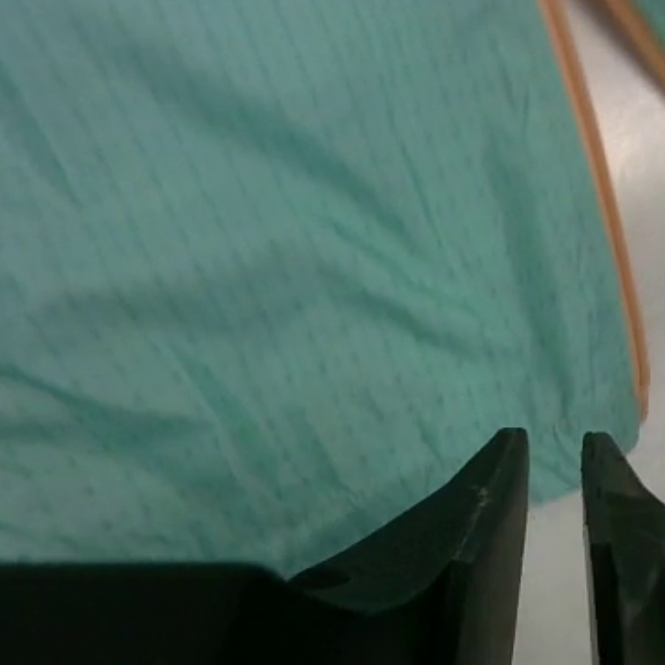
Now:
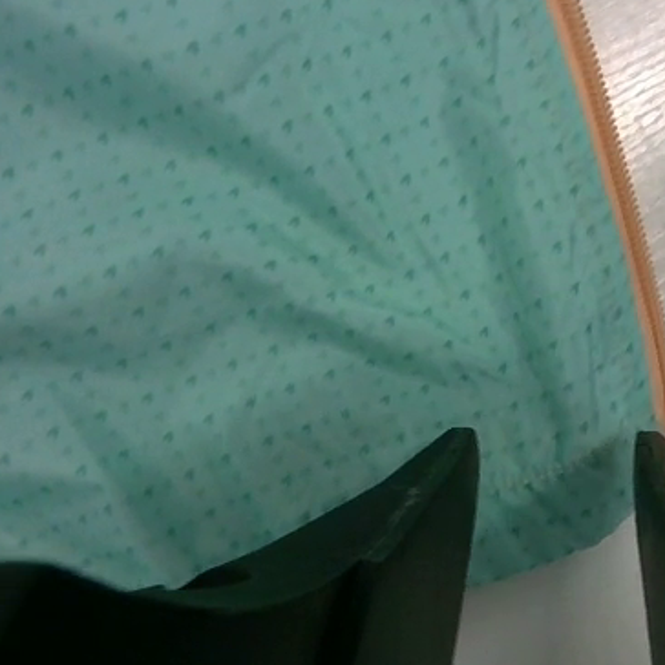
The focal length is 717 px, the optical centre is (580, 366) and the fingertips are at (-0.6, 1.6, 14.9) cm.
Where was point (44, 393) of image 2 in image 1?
[168, 349]
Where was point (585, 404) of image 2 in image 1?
[585, 374]
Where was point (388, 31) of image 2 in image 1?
[447, 94]
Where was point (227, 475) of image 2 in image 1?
[302, 423]
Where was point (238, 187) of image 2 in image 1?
[329, 199]
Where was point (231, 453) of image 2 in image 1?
[306, 406]
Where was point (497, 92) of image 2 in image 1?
[526, 143]
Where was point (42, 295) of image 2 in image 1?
[181, 270]
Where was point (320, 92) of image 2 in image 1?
[397, 133]
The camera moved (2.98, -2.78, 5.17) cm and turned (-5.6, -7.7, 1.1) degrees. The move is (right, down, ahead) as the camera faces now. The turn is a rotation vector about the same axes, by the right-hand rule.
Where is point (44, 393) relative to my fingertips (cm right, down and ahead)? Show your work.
In image 1: (168, 349)
Lens distortion: small
Corrected for the turn = (168, 349) rotated by (5.6, 7.7, -1.1) degrees = (285, 288)
Disparity in x = 285 - 44 = 241 px
Pixels from centre = 285 - 580 = -295 px
Depth = (focal length * move right - pixels from centre * move ahead) / disparity = (717 * 2.98 - (-295) * 5.17) / 241 = (2136.66 - (-1525.15)) / 241 = 3661.81 / 241 = 15.2 cm
Right of the camera = (x - centre x) * depth / focal length = (44 - 580) * 15.2 / 717 = -11.4 cm
Down from the camera = (y - centre y) * depth / focal length = (393 - 366) * 15.2 / 717 = 0.6 cm
Offset = (right, down, depth) - fingertips = (-11.4, 0.6, 15.2) - (-0.6, 1.6, 14.9) = (-10.8, -1.0, 0.3) cm
Between the fingers? no
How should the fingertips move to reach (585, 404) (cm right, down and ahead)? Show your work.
In image 1: (585, 374)
Lens distortion: small
Corrected for the turn = (585, 374) rotated by (5.6, 7.7, -1.1) degrees = (682, 302)
Disparity in y = 302 - 404 = -102 px
Pixels from centre = 302 - 366 = -64 px
Depth = (focal length * move down - pixels from centre * move ahead) / disparity = (717 * (-2.78) - (-64) * 5.17) / (-102) = (-1993.26 - (-330.88)) / (-102) = -1662.38 / (-102) = 16.3 cm
Right of the camera = (x - centre x) * depth / focal length = (585 - 580) * 16.3 / 717 = 0.1 cm
Down from the camera = (y - centre y) * depth / focal length = (404 - 366) * 16.3 / 717 = 0.9 cm
Offset = (right, down, depth) - fingertips = (0.1, 0.9, 16.3) - (-0.6, 1.6, 14.9) = (0.7, -0.7, 1.4) cm
Between the fingers? maybe
